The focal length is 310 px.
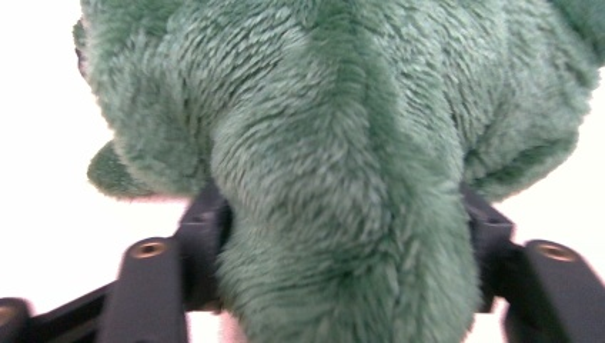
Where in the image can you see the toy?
[343,215]

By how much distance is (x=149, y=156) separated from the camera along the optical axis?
3.71 inches

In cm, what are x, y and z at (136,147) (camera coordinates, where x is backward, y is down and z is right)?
(-9.3, -0.7, -5.0)

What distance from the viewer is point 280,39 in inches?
2.91

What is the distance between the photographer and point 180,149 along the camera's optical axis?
0.09m

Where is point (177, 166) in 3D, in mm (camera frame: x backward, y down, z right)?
(-95, -2, -38)

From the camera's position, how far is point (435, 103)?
8.0cm

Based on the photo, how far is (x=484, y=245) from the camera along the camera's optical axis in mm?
70

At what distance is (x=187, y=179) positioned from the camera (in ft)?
0.31

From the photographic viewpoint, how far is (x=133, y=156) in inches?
3.68

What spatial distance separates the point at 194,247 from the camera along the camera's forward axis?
0.233 feet
